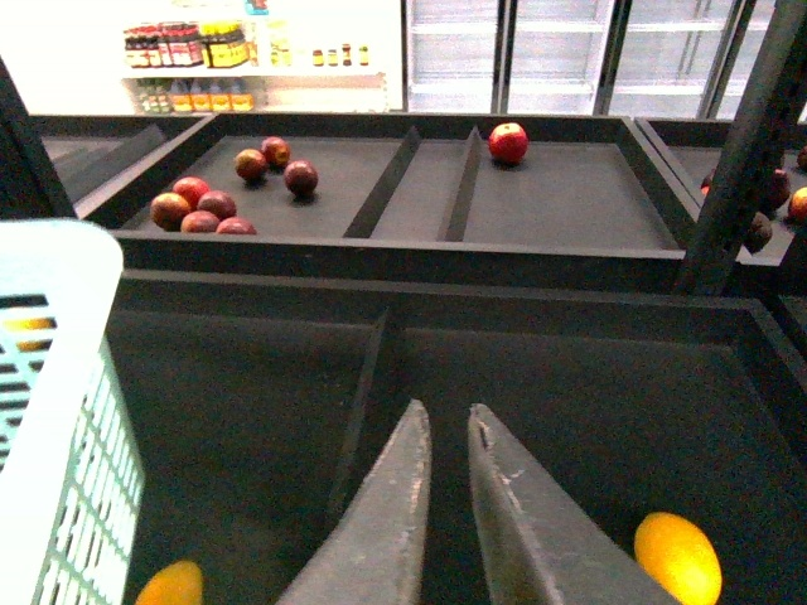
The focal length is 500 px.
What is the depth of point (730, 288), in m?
0.79
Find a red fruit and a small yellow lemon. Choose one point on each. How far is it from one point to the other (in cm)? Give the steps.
Red fruit: pixel (508, 141), depth ≈ 129.7 cm
Small yellow lemon: pixel (673, 551), depth ≈ 46.6 cm
Gap in the image plane ≈ 66.1 cm
Depth gap = 129.7 - 46.6 = 83.1 cm
Total distance = √(gap in the image plane² + depth gap²) = √(66.1² + 83.1²) = 106.2 cm
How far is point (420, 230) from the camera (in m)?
1.07
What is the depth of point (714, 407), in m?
0.67
